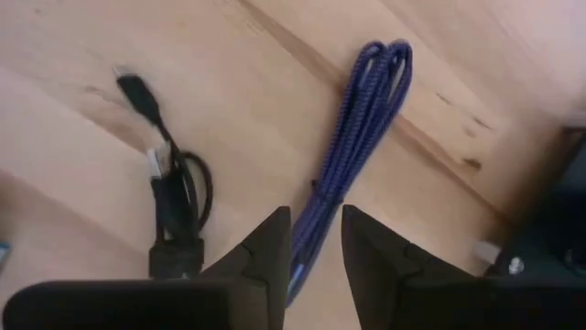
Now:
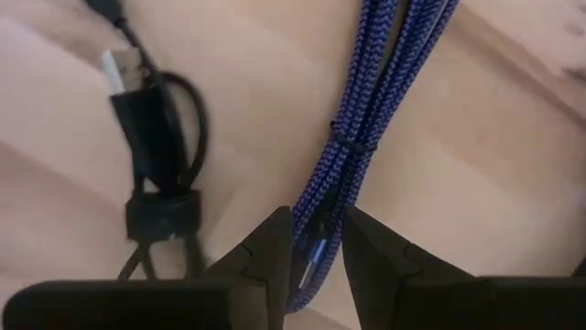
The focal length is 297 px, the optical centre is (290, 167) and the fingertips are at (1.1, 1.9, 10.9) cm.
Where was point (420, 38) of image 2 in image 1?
[377, 129]
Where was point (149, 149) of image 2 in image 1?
[171, 208]
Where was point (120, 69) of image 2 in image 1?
[158, 158]
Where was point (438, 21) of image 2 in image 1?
[387, 119]
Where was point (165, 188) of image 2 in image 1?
[178, 237]
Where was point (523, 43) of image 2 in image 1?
[436, 140]
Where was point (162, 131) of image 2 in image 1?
[181, 195]
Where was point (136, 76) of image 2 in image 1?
[168, 162]
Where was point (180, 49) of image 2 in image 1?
[195, 134]
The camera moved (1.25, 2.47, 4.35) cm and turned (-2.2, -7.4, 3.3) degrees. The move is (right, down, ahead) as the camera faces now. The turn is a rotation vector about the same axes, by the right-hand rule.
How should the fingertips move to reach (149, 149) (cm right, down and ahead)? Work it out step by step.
Match in image 1: (171, 208)
Lens distortion: small
With the camera's turn undone = (171, 208) rotated by (2.2, 7.4, -3.3) degrees = (216, 200)
Shift in x = 216 - 149 = 67 px
Pixels from centre = 216 - 290 = -74 px
Depth = (focal length * move right - pixels from centre * move ahead) / shift = (297 * 1.25 - (-74) * 4.35) / 67 = (371.25 - (-321.9)) / 67 = 693.15 / 67 = 10.3 cm
Right of the camera = (x - centre x) * depth / focal length = (149 - 290) * 10.3 / 297 = -4.9 cm
Down from the camera = (y - centre y) * depth / focal length = (149 - 167) * 10.3 / 297 = -0.6 cm
Offset = (right, down, depth) - fingertips = (-4.9, -0.6, 10.3) - (1.1, 1.9, 10.9) = (-6.0, -2.5, -0.6) cm
Is that point where the fingertips would close? no
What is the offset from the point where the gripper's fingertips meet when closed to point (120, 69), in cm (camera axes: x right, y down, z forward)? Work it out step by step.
Match in image 1: (158, 158)
Lens distortion: small
With the camera's turn undone = (158, 158) rotated by (2.2, 7.4, -3.3) degrees = (201, 153)
Shift in y = 153 - 69 = 84 px
Pixels from centre = 153 - 167 = -14 px
Depth = (focal length * move down - pixels from centre * move ahead) / shift = (297 * 2.47 - (-14) * 4.35) / 84 = (733.59 - (-60.9)) / 84 = 794.49 / 84 = 9.5 cm
Right of the camera = (x - centre x) * depth / focal length = (120 - 290) * 9.5 / 297 = -5.4 cm
Down from the camera = (y - centre y) * depth / focal length = (69 - 167) * 9.5 / 297 = -3.1 cm
Offset = (right, down, depth) - fingertips = (-5.4, -3.1, 9.5) - (1.1, 1.9, 10.9) = (-6.5, -5.0, -1.4) cm
Is that point where the fingertips would close? no
